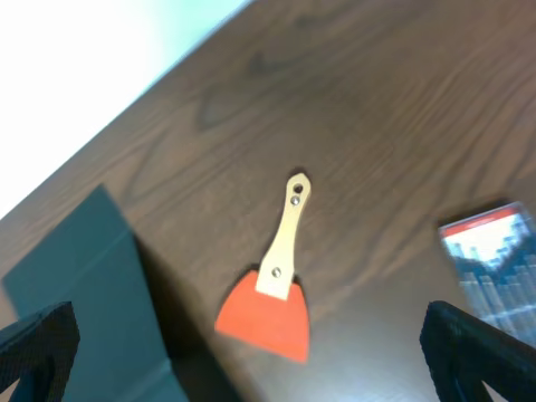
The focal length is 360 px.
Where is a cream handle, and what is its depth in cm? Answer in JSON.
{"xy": [274, 284], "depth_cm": 37.8}
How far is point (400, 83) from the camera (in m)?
0.38
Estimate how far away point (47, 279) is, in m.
0.47
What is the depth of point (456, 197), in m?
0.34
